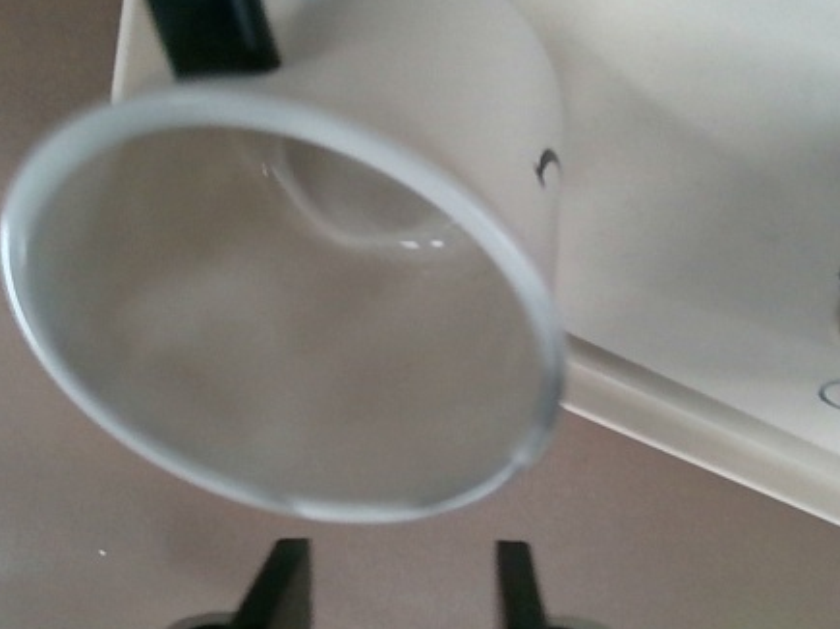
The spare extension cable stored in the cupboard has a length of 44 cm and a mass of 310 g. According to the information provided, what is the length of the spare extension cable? The spare extension cable has a length of 44 cm.
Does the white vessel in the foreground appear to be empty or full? The white vessel appears to be empty.
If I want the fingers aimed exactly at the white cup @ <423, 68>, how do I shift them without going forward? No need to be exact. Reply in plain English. Pointing the fingers straight at the white cup @ <423, 68> calls for a shift of 7 millimetres to the right and 106 millimetres up.
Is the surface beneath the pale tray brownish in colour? Yes, the surface beneath the pale tray is brownish.
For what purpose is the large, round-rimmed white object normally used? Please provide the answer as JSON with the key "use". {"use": "holding beverages for drinking"}
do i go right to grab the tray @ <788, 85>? yep
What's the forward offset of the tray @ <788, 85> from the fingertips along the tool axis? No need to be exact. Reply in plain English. In the gripper's forward direction, the gap from the tips to the tray @ <788, 85> measures 12 millimetres.
